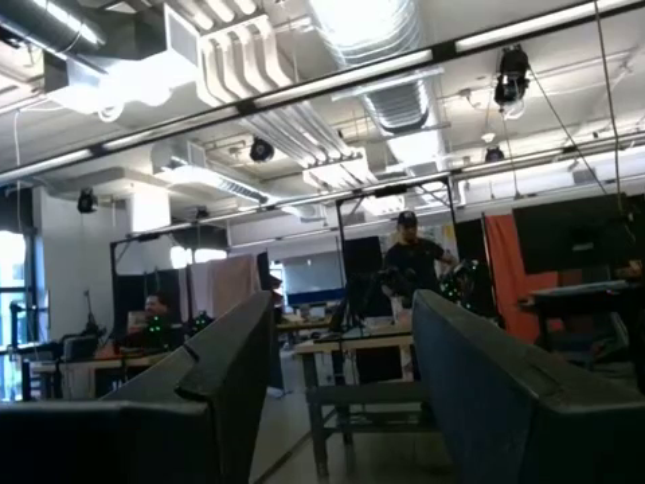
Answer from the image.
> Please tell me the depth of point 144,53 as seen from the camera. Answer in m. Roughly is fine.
2.2m
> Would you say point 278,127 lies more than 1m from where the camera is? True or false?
True
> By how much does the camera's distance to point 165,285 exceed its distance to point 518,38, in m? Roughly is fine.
1.0m
